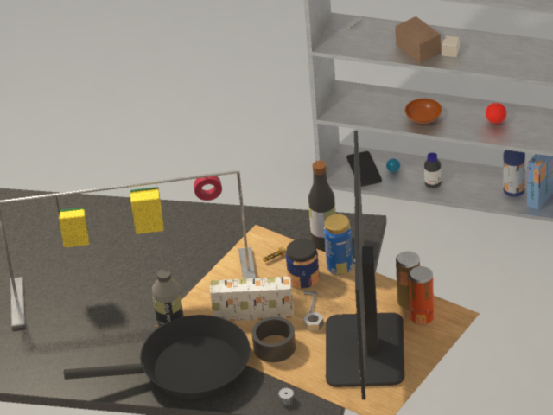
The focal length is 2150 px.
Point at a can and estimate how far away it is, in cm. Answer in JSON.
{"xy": [421, 295], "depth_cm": 467.0}
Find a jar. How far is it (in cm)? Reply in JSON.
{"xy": [338, 244], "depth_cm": 480.8}
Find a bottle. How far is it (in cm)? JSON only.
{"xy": [167, 298], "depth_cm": 471.0}
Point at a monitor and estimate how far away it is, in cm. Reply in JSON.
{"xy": [376, 324], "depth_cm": 459.5}
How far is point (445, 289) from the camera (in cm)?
611.6
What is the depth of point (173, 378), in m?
4.656
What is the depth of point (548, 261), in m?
6.174
